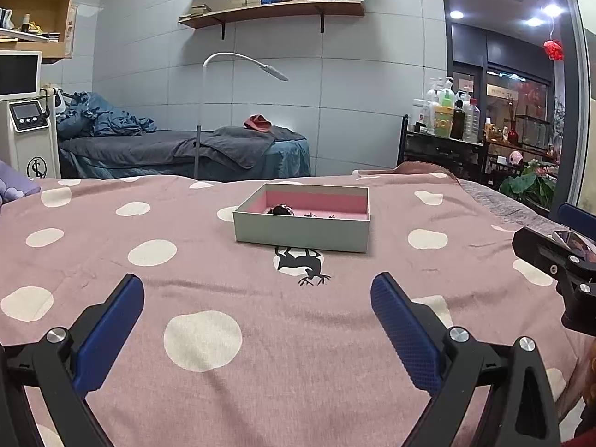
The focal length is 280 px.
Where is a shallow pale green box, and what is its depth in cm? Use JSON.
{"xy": [301, 235], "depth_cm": 39.3}
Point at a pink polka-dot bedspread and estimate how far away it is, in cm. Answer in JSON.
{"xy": [210, 394], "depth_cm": 16.8}
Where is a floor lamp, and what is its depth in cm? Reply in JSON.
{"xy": [198, 153], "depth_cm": 102.4}
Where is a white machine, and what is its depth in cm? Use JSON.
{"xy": [26, 117], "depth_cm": 106.3}
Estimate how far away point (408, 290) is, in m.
0.269
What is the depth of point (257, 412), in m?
0.153
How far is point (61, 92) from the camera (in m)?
1.970
